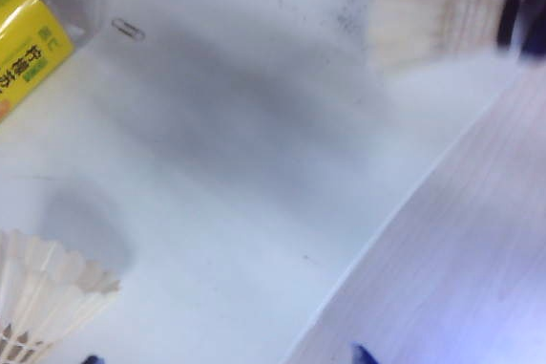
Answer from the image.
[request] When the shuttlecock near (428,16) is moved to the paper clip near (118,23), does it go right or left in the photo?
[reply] left
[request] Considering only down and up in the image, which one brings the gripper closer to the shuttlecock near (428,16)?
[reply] up
